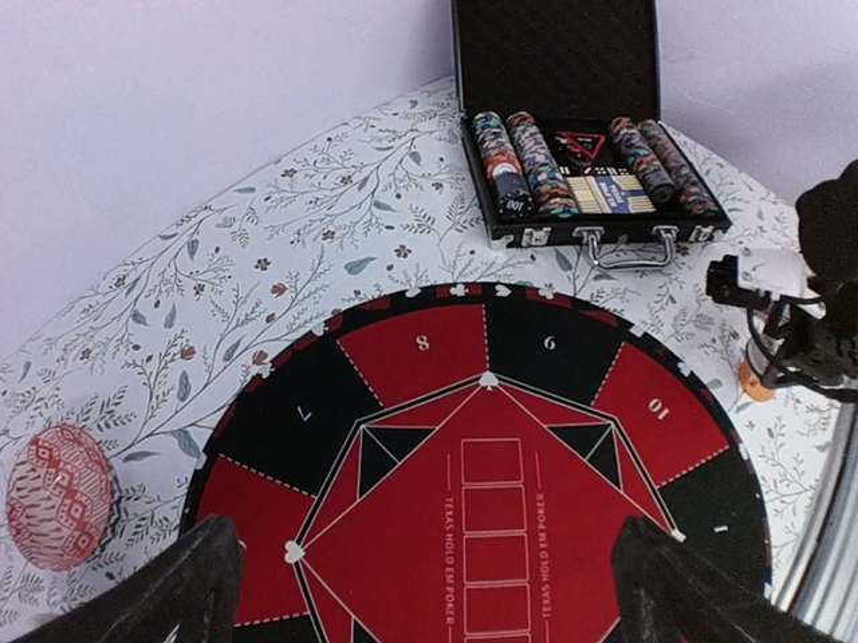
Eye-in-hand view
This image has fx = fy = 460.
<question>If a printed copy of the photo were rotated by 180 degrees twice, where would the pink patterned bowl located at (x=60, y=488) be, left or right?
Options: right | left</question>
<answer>left</answer>
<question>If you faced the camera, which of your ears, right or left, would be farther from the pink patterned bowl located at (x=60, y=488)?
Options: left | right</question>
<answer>left</answer>
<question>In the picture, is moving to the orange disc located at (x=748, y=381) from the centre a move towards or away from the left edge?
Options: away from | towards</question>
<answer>away from</answer>
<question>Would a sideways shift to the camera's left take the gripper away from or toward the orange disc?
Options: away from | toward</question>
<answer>away from</answer>
